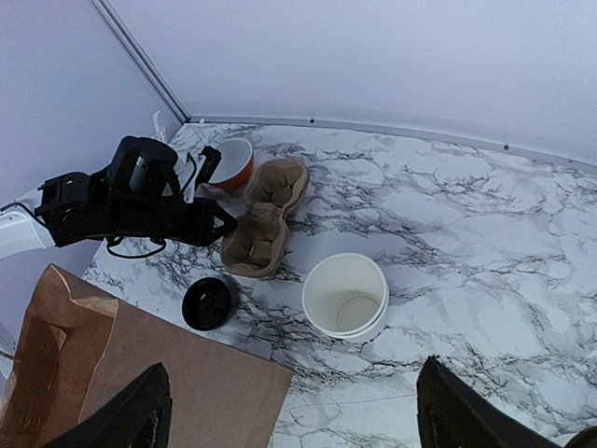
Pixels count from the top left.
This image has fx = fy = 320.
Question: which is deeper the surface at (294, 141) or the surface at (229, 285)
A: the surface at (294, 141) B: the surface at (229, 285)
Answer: A

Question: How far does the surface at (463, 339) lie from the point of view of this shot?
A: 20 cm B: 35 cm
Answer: B

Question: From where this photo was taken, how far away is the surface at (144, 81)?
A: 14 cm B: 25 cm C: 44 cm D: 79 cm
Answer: D

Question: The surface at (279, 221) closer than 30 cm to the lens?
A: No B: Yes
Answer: A

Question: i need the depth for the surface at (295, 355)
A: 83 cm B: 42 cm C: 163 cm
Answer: B

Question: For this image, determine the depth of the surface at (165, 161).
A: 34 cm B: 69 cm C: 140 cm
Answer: A

